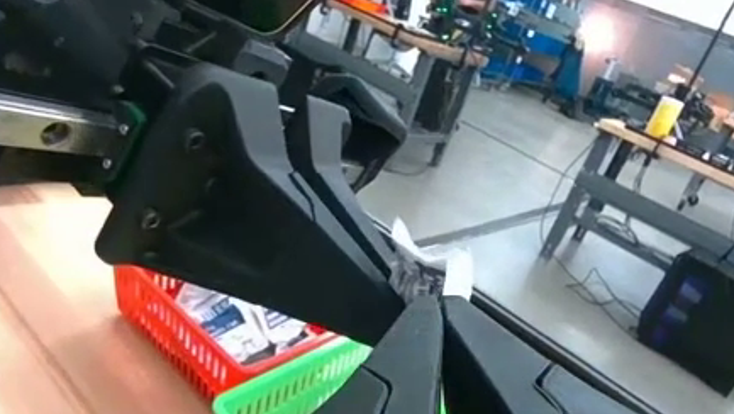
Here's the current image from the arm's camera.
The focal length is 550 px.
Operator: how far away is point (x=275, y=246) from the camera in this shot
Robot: 14.4 cm
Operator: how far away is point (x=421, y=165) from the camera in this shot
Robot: 393.3 cm
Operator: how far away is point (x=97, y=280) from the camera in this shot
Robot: 42.0 cm
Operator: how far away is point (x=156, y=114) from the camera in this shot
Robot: 13.8 cm
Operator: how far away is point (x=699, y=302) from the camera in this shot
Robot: 238.0 cm
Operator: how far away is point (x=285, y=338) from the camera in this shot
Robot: 37.8 cm
